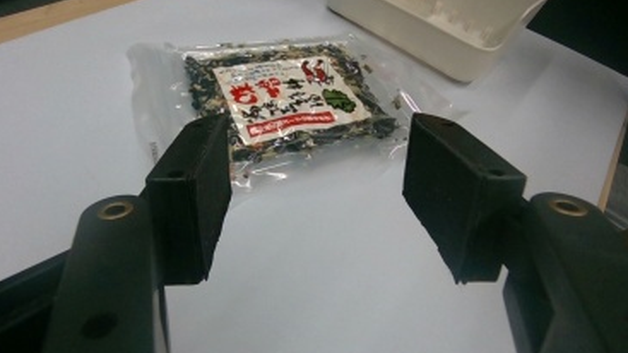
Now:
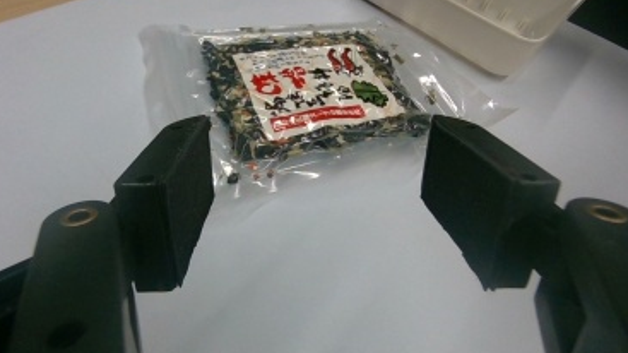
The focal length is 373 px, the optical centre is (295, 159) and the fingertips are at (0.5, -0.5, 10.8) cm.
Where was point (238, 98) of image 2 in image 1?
[217, 108]
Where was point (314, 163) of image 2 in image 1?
[285, 165]
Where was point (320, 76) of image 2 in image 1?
[294, 86]
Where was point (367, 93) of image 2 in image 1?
[336, 100]
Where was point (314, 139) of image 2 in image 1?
[286, 143]
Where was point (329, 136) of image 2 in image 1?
[300, 139]
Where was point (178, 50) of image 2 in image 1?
[163, 66]
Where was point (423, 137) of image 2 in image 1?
[388, 139]
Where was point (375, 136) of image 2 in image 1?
[343, 139]
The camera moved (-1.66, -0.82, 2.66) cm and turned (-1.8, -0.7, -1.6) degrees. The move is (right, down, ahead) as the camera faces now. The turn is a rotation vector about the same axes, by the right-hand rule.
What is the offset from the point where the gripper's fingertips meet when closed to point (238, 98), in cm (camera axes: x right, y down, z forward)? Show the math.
Match in image 1: (217, 108)
Lens distortion: small
Corrected for the turn = (217, 108) rotated by (1.8, 0.7, 1.6) degrees = (223, 94)
Disparity in x = 223 - 238 = -15 px
Pixels from centre = 223 - 295 = -72 px
Depth = (focal length * move right - pixels from centre * move ahead) / disparity = (373 * (-1.66) - (-72) * 2.66) / (-15) = (-619.18 - (-191.52)) / (-15) = -427.66 / (-15) = 28.5 cm
Right of the camera = (x - centre x) * depth / focal length = (238 - 295) * 28.5 / 373 = -4.4 cm
Down from the camera = (y - centre y) * depth / focal length = (98 - 159) * 28.5 / 373 = -4.7 cm
From the fingertips = (right, down, depth) - fingertips = (-4.4, -4.7, 28.5) - (0.5, -0.5, 10.8) = (-4.9, -4.2, 17.7) cm
Between the fingers? no
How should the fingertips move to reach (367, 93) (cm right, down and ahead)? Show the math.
Match in image 1: (336, 100)
Lens distortion: small
Corrected for the turn = (336, 100) rotated by (1.8, 0.7, 1.6) degrees = (343, 89)
Disparity in x = 343 - 367 = -24 px
Pixels from centre = 343 - 295 = 48 px
Depth = (focal length * move right - pixels from centre * move ahead) / disparity = (373 * (-1.66) - 48 * 2.66) / (-24) = (-619.18 - 127.68) / (-24) = -746.86 / (-24) = 31.1 cm
Right of the camera = (x - centre x) * depth / focal length = (367 - 295) * 31.1 / 373 = 6.0 cm
Down from the camera = (y - centre y) * depth / focal length = (93 - 159) * 31.1 / 373 = -5.5 cm
From the fingertips = (right, down, depth) - fingertips = (6.0, -5.5, 31.1) - (0.5, -0.5, 10.8) = (5.5, -5.0, 20.3) cm
Between the fingers? no
